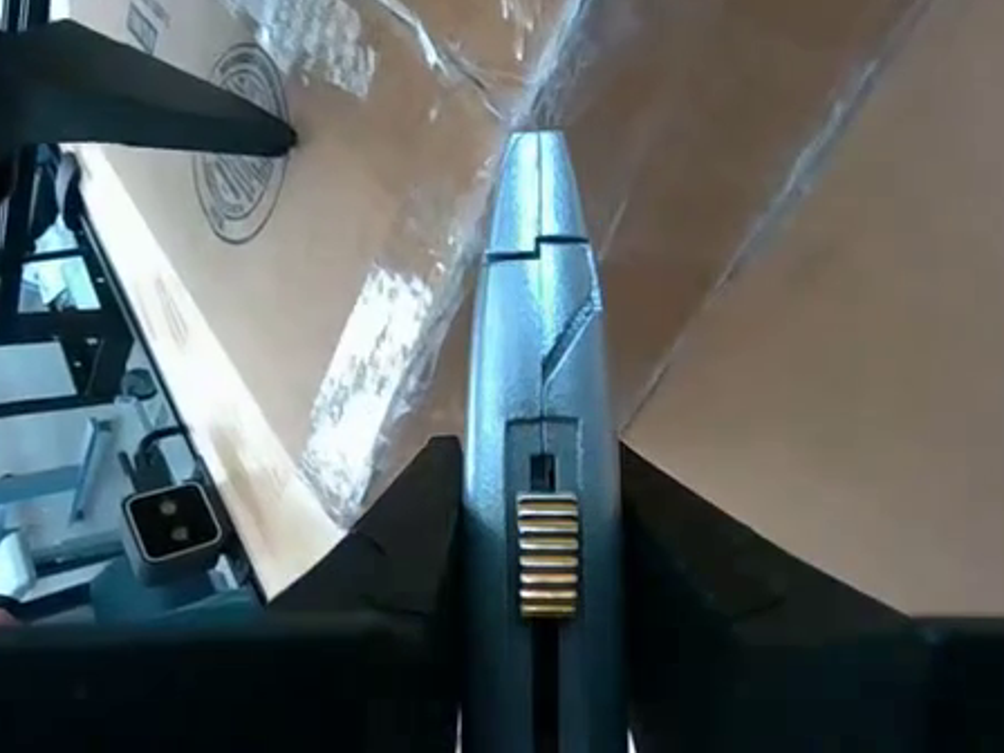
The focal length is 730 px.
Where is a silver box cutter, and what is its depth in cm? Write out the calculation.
Location: (527, 373)
Opposite edges: (465, 441), (615, 441)
Apparent size = 615 − 465 = 150 px
Physical size ≈ 1.7 cm
Depth = focal length × physical size / apparent size = 730 × 1.7 / 150 = 8.3 cm
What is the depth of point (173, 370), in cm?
45.8
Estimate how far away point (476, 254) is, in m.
0.140
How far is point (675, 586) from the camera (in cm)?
6.8
